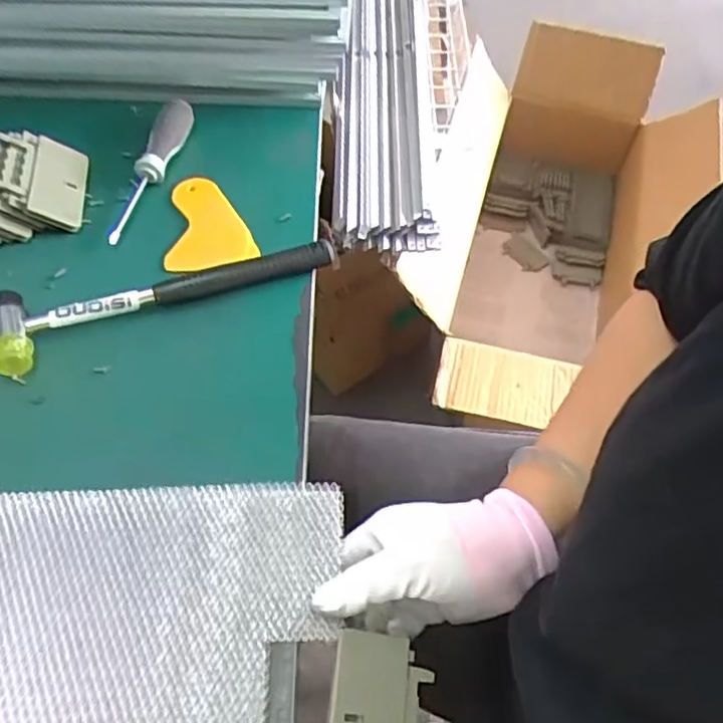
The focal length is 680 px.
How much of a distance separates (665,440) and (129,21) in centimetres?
50.6

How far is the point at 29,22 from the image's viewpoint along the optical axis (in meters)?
0.542

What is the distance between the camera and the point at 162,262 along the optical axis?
1.725 ft

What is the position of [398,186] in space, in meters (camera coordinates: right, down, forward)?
(0.076, -0.361, 1.402)

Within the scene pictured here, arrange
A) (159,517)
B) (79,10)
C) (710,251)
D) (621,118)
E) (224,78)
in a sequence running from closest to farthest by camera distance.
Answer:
(710,251) → (159,517) → (79,10) → (224,78) → (621,118)

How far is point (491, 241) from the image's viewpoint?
1.295m

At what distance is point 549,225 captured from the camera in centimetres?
129.5

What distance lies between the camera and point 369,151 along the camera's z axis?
4.166ft

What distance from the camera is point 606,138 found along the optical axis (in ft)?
4.434

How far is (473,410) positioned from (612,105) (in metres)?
0.790

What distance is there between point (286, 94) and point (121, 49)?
0.472 ft

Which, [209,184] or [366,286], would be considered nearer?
[209,184]

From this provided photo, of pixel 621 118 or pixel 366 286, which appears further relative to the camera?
pixel 621 118

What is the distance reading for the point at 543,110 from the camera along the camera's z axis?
1292mm

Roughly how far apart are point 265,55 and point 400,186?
2.742 feet

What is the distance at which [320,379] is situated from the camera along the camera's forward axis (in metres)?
1.252

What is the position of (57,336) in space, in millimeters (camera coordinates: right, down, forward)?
(-210, -17, 470)

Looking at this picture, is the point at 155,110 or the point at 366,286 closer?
the point at 155,110

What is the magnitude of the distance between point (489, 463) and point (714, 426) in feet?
1.059

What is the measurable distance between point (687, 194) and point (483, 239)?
362mm

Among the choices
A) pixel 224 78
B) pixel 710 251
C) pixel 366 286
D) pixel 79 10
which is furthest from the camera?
pixel 366 286

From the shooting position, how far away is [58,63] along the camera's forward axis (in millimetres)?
579

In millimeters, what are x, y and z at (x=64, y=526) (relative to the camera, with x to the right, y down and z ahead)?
(-172, 96, 393)
